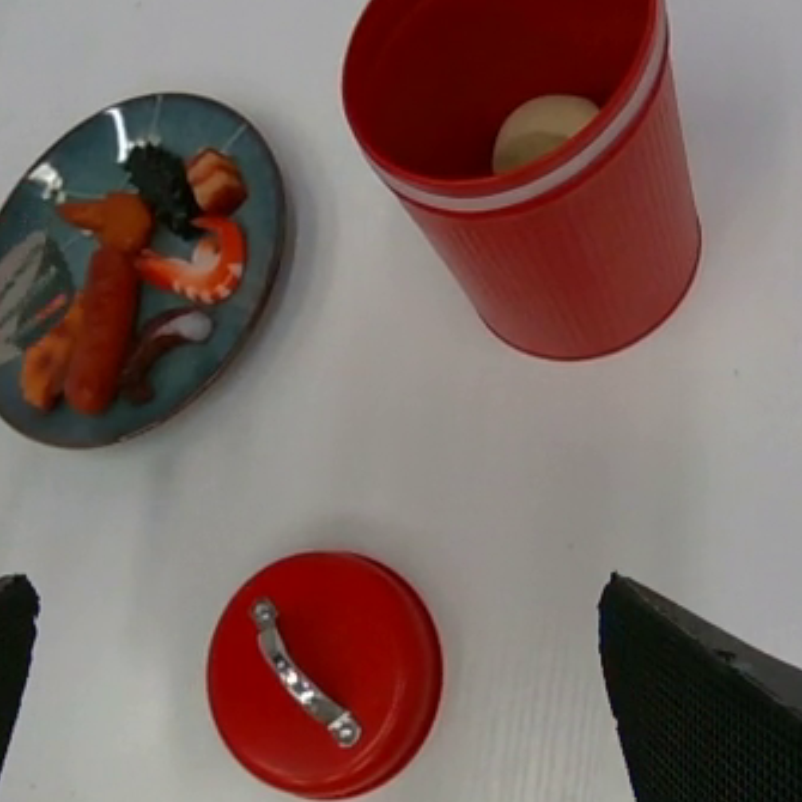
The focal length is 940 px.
How far to the side of the end effector does the blue plate at (x=185, y=123) lie? Answer in a sentence.

To line the gripper up with the blue plate at (x=185, y=123), it needs to move 7.8 cm left.

Give the along-axis distance from the fingertip plane to the blue plate at (x=185, y=123). Answer in a sentence.

Only counting the approach direction, the blue plate at (x=185, y=123) is forward of the fingertip plane by 40.5 cm.

